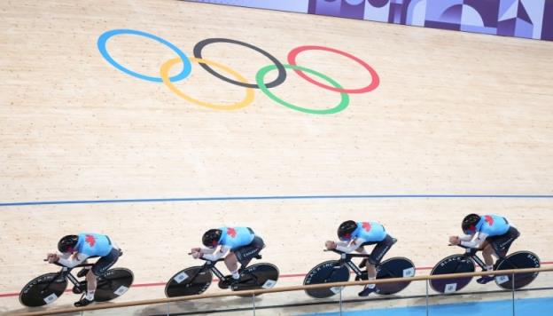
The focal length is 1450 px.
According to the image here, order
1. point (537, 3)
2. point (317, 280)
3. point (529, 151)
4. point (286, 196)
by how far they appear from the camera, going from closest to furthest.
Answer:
1. point (317, 280)
2. point (286, 196)
3. point (529, 151)
4. point (537, 3)

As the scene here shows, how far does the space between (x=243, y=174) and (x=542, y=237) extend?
355cm

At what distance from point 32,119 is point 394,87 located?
6.43 metres

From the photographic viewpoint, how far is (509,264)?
44.0 ft

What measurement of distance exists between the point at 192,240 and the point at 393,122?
19.1 feet

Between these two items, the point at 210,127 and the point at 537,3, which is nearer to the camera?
the point at 210,127

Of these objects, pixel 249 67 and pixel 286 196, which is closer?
pixel 286 196

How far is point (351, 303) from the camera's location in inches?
397

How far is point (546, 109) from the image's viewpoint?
72.4ft

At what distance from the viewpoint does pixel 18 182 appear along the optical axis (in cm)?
1545

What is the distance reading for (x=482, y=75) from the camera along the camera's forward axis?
76.0 feet

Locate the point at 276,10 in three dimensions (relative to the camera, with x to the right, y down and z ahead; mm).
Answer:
(-7, -2465, 24187)

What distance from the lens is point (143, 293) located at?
13062 millimetres

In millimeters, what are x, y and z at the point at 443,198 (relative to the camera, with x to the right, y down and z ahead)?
(2005, 484, 17375)

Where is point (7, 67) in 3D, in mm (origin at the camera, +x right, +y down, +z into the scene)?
(-3387, -1133, 18234)

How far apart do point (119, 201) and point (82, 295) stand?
3.60m

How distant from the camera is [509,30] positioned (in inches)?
1030

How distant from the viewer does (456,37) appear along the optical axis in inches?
992

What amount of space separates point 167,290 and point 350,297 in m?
2.60

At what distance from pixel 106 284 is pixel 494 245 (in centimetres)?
353

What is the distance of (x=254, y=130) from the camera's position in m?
18.5

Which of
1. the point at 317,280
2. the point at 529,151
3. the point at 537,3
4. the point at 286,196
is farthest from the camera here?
the point at 537,3
